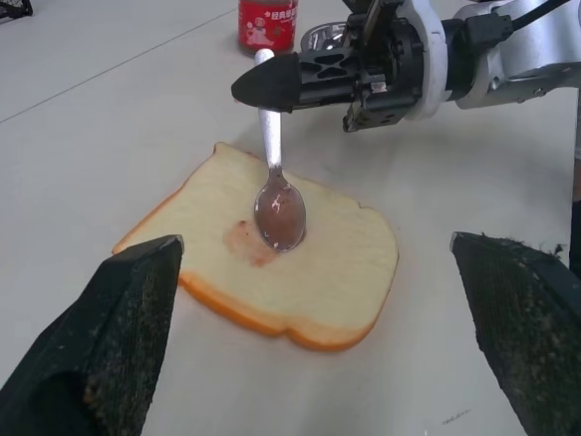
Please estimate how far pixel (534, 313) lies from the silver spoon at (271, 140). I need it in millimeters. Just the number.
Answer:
194
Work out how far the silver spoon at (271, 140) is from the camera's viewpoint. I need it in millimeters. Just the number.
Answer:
244
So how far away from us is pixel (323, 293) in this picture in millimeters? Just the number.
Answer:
206
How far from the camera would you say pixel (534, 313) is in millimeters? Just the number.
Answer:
70
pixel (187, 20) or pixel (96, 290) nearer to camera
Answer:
pixel (96, 290)
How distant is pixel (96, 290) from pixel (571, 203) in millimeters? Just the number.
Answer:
336
